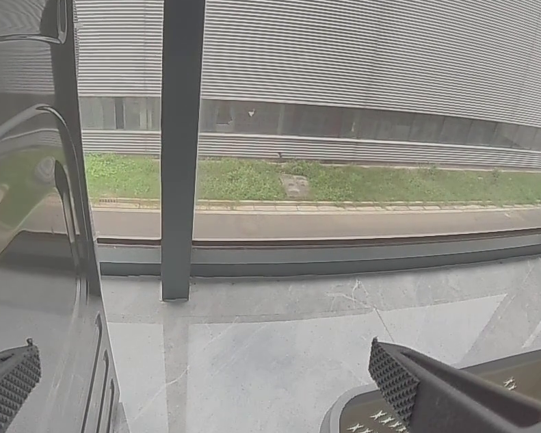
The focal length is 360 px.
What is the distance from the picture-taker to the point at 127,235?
2.869 feet

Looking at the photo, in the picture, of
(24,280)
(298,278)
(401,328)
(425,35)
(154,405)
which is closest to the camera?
(24,280)

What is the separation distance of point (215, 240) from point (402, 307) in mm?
526

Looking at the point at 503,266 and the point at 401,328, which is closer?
the point at 401,328

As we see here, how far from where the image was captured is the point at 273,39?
69.5 centimetres

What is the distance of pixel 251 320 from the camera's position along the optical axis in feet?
2.703

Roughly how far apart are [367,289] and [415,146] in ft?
1.314

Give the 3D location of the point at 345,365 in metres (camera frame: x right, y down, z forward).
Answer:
(0.166, 0.321, 0.759)

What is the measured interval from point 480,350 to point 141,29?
106.1cm

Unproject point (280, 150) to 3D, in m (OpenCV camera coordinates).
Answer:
(0.025, -0.156, 0.849)

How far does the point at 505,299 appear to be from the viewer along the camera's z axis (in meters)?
1.006

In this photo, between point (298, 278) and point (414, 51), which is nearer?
point (414, 51)

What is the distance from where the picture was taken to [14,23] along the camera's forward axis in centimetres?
15.3

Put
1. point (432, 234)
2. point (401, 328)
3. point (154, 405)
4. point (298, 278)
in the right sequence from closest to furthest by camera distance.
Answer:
point (154, 405), point (401, 328), point (298, 278), point (432, 234)

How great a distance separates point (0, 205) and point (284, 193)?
783 mm

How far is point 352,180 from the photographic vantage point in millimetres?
947

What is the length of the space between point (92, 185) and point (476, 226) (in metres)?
1.205

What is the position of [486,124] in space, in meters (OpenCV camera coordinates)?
(0.630, -0.242, 0.950)

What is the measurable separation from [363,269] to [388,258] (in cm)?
8.0

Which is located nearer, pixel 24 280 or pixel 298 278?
pixel 24 280

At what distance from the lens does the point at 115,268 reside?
2.760ft

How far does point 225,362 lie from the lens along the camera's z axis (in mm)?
716

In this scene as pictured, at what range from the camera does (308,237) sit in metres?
1.026
